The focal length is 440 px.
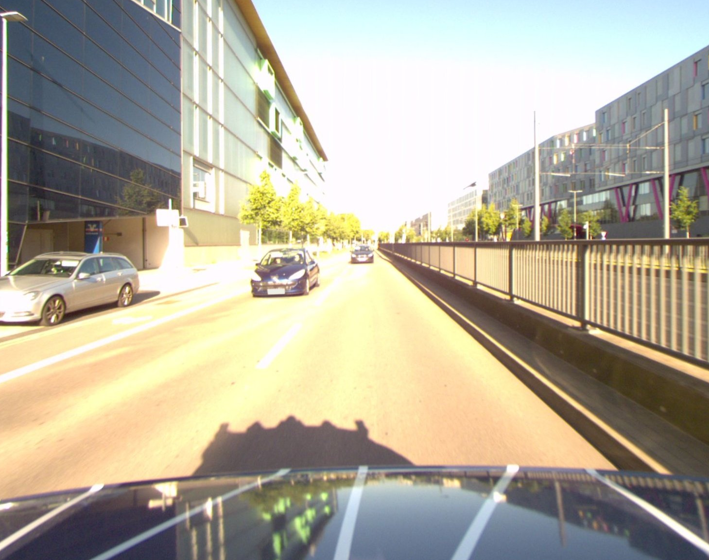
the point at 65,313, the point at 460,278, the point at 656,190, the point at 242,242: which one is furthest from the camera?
the point at 656,190

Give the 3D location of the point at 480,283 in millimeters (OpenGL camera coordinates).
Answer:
(2706, -58, -9440)

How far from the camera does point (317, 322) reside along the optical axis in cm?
964

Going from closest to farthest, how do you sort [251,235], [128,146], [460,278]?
[460,278]
[128,146]
[251,235]

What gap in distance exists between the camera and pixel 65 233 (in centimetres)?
1996

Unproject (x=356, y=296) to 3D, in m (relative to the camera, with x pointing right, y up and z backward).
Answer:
(0.09, -0.49, -13.88)

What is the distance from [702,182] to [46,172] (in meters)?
75.9

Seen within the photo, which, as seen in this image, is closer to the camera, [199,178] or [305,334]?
[305,334]

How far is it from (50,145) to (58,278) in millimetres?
7945

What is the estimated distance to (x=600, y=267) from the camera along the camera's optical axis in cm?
440

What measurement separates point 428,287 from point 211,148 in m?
24.1

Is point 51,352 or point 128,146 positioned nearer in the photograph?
point 51,352

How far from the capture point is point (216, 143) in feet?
109

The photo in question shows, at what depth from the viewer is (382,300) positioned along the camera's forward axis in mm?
12758

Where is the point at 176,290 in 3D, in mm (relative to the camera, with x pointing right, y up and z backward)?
(-6629, -363, -16776)

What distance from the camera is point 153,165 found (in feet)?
77.5

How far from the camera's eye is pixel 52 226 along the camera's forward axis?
19159 millimetres

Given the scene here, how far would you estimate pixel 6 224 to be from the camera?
13892 millimetres

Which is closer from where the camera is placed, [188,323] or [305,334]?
[305,334]

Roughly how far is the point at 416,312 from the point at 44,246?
1676 centimetres

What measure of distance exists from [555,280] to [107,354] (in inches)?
273

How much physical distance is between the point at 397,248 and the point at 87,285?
30.2 metres

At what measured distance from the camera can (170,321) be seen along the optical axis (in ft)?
34.4
